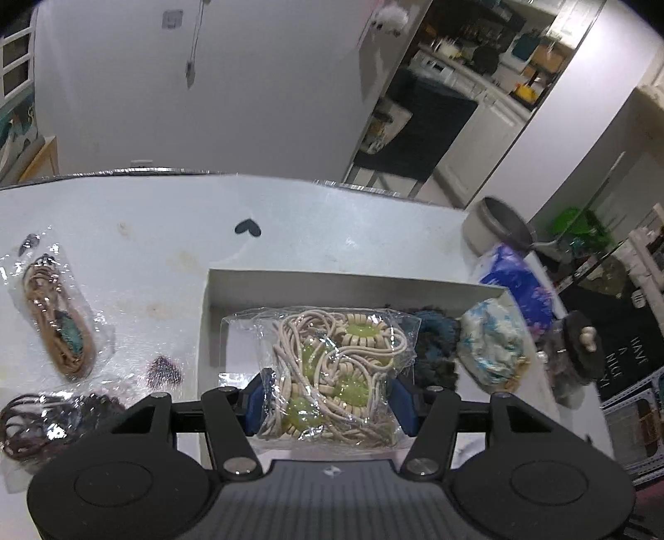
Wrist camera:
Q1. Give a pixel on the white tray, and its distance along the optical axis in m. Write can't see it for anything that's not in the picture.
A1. (291, 278), 0.239 metres

